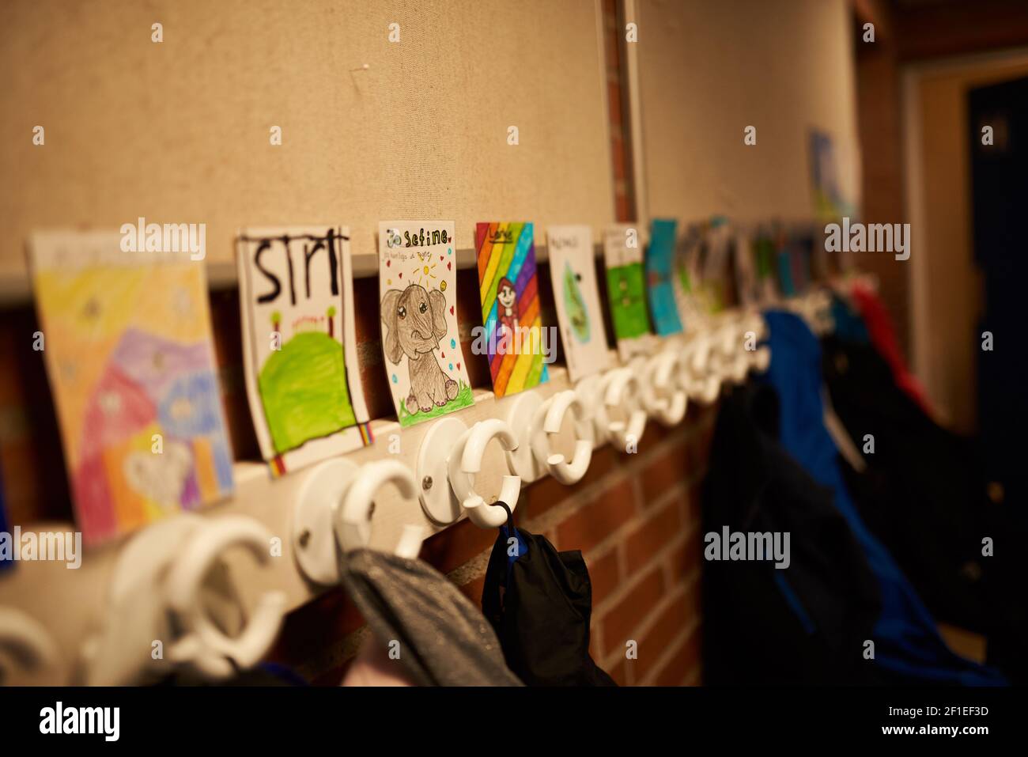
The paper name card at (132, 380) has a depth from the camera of 556 mm.
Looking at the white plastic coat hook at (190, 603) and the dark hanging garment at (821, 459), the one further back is the dark hanging garment.
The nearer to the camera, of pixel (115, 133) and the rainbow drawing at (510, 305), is pixel (115, 133).
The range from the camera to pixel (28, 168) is 538 mm.
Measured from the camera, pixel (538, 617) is 698 mm away.
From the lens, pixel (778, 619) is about 1097 mm away.
